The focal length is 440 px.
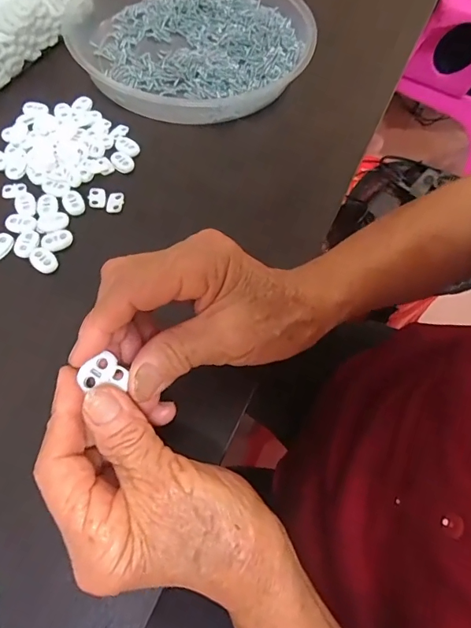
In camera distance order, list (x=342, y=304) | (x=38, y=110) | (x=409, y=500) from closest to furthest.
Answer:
(x=342, y=304) < (x=409, y=500) < (x=38, y=110)

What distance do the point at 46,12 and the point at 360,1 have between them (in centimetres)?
47.8

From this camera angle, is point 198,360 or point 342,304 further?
point 342,304

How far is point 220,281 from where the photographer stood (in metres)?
0.199

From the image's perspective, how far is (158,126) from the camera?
374 millimetres

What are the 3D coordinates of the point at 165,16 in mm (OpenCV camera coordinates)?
(-74, -317, 436)

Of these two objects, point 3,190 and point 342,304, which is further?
point 3,190

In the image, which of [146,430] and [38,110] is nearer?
[146,430]

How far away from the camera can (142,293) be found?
19.2cm

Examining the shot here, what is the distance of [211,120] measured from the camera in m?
0.384

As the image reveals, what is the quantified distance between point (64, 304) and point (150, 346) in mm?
116

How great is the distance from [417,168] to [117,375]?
74.4 cm

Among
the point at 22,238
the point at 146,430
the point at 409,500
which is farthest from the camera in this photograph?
the point at 22,238

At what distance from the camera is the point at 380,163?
78.8cm

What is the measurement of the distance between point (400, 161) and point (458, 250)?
1.872 ft

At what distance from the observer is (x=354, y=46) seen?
0.724 meters

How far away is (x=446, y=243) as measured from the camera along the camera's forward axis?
0.287 meters

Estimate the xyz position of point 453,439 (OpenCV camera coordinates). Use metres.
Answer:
(0.120, 0.069, 0.262)

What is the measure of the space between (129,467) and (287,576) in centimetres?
8.3

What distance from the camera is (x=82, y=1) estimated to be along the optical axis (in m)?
0.421

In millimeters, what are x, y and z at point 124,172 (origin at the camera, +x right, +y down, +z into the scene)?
(-92, -117, 347)

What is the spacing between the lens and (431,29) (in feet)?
2.608

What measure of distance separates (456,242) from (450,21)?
711 mm
